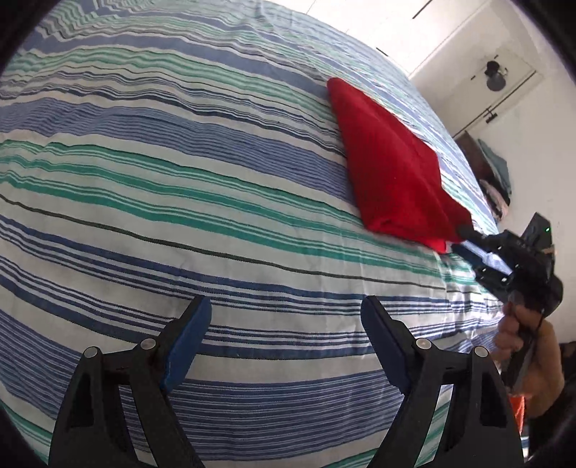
closer one? the surface at (209,129) / the surface at (371,131)
surface at (209,129)
From this vantage point, how far off is the surface at (385,167) in cm? Round it.
22
Work out how far the surface at (130,165) is from the camera's viewpoint. [cm] Round it.
13
Would you say the surface at (414,257) sits under 9.9 cm away from the camera?
Nope
Can you tell me which is farther away, the surface at (415,283) or the surface at (317,85)?
surface at (317,85)
If I drew a straight line from the surface at (415,283) to the surface at (371,131), how long would it be in cm? Round it.
19
Give me the direct distance from the surface at (317,85) to the surface at (130,165). [cm] Round it.
31
what's the real distance the surface at (209,129) to the surface at (414,257)
[cm] Round it.
27
